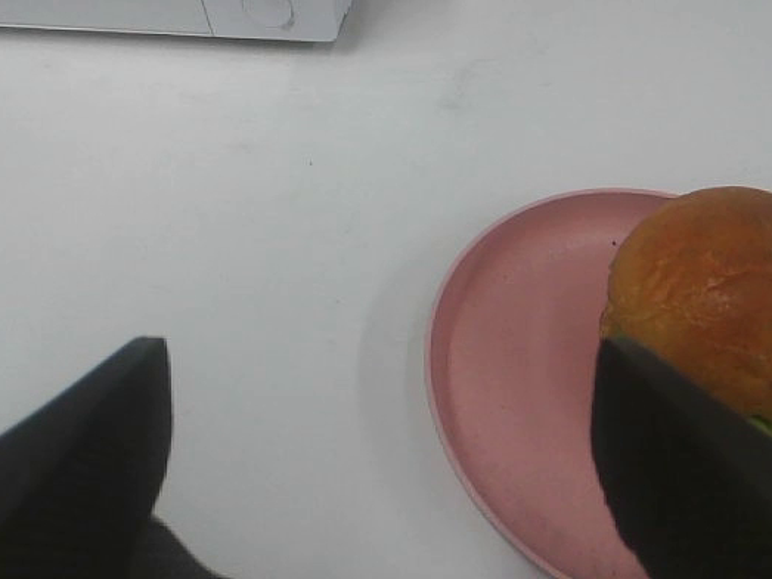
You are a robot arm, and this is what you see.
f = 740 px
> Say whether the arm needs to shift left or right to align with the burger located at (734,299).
right
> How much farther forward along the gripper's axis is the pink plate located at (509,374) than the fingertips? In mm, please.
210 mm
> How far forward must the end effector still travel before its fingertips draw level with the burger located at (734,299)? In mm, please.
148 mm
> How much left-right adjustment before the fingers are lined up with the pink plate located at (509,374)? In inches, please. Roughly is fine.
3 in to the right
